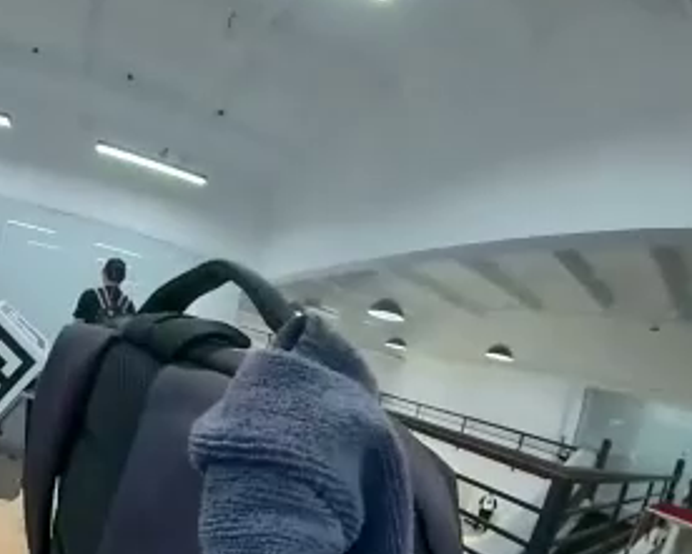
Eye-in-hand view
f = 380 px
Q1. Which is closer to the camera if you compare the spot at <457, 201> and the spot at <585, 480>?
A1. the spot at <585, 480>

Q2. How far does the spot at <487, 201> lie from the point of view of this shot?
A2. 253 cm

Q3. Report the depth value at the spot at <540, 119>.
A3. 235 cm

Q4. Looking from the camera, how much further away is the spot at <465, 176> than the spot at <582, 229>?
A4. 78 cm

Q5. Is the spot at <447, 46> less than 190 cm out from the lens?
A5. no

